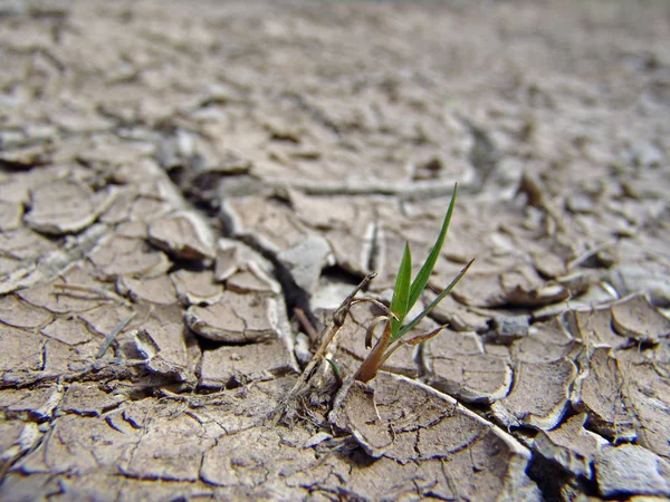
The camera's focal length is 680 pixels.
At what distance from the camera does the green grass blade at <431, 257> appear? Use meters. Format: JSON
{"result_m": 0.147}
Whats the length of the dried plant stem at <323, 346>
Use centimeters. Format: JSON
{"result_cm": 4.2}
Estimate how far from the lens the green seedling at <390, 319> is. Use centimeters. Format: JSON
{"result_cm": 15.0}
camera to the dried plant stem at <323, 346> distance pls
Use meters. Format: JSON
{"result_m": 0.160}
